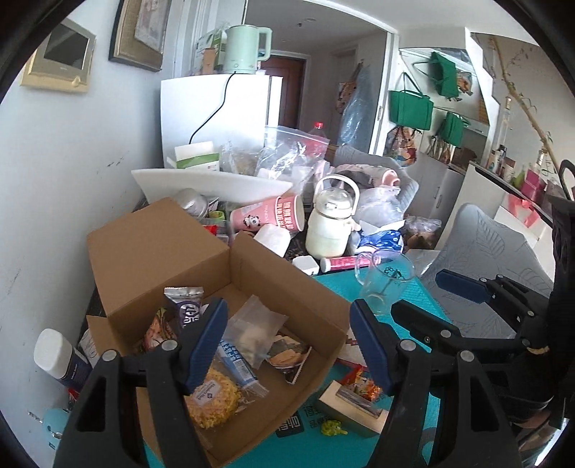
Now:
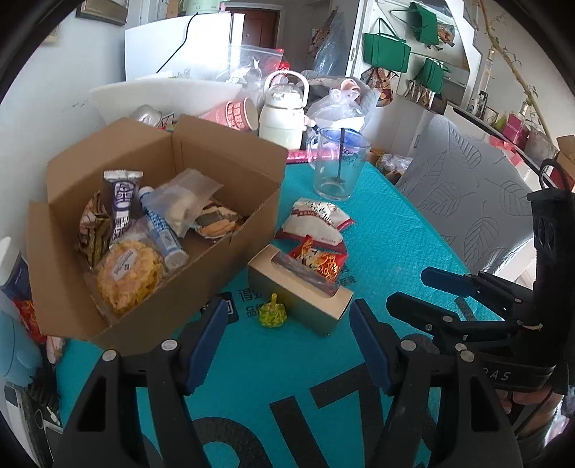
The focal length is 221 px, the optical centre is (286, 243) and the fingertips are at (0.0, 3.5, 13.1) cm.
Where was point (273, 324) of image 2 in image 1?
[332, 434]
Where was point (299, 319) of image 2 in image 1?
[349, 428]
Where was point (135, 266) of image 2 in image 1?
[218, 395]
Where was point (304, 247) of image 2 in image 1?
[357, 376]
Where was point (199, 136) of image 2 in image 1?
[260, 262]
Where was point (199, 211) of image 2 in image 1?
[270, 346]
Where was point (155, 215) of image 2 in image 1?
[225, 343]
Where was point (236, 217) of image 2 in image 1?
[301, 348]
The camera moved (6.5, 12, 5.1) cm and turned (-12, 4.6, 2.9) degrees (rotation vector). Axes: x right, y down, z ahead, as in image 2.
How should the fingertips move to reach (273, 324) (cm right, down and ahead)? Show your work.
Match in image 1: (332, 434)
Lens distortion: too large to triangulate
Depth: about 19.8 cm
Right of the camera: about -1.2 cm
Down from the camera: about 7.6 cm
Offset = (right, down, depth) - fingertips = (-1.2, 7.6, 19.8) - (0.0, 3.5, 13.1) = (-1.2, 4.1, 6.7) cm
Between the fingers? no
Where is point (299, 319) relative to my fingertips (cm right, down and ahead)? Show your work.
Match in image 1: (349, 428)
Lens distortion: too large to triangulate
Depth: about 21.3 cm
Right of the camera: about 1.3 cm
Down from the camera: about 7.6 cm
Offset = (right, down, depth) - fingertips = (1.3, 7.6, 21.3) - (0.0, 3.5, 13.1) = (1.3, 4.1, 8.2) cm
Between the fingers? no
